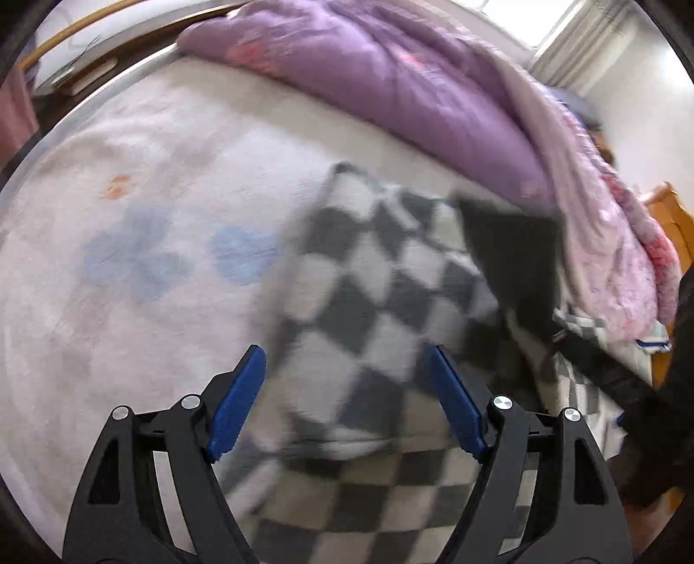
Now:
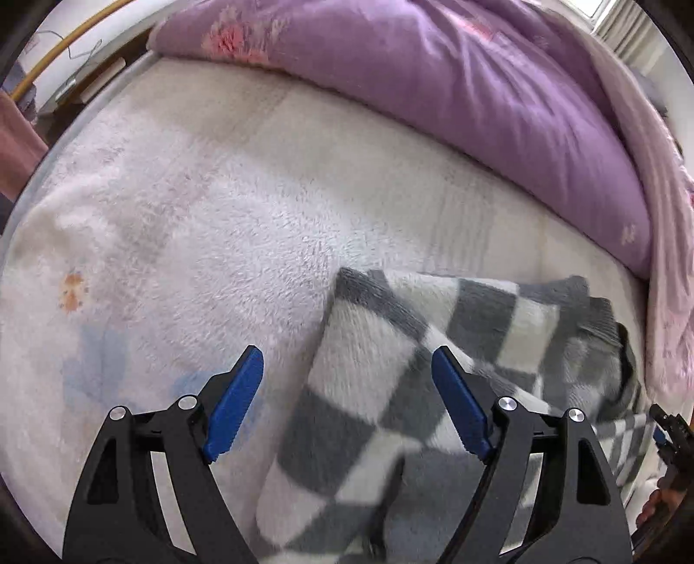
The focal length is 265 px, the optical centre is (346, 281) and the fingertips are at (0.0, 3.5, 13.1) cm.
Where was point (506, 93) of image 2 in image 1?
[429, 99]
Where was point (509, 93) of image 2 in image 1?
[432, 100]
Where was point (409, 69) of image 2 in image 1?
[365, 84]
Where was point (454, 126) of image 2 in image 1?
[393, 119]
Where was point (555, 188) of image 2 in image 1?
[463, 157]
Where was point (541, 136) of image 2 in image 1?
[452, 125]
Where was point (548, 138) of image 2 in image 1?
[457, 126]
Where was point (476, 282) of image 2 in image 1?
[407, 186]
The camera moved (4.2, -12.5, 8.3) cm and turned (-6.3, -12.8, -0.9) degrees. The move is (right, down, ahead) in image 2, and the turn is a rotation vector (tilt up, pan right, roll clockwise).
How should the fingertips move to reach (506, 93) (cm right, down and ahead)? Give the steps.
Same point in image 1: (429, 99)
Lens distortion: too large to triangulate
Depth by eye ≈ 16.1 cm
Right of the camera ≈ 14.5 cm
Down from the camera ≈ -17.0 cm
From the fingertips = (right, down, depth) − fingertips = (14.5, -17.0, 16.1) − (0.0, 3.5, 13.1) = (14.5, -20.5, 3.0) cm
Is that point where the fingertips would close? no
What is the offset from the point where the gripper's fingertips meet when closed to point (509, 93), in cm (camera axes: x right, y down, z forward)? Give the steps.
Same point in image 1: (432, 100)
Lens distortion: too large to triangulate
Depth by eye ≈ 16.1 cm
Right of the camera ≈ 14.9 cm
Down from the camera ≈ -17.1 cm
From the fingertips = (right, down, depth) − fingertips = (14.9, -17.1, 16.1) − (0.0, 3.5, 13.1) = (14.9, -20.6, 3.0) cm
Is that point where the fingertips would close? no
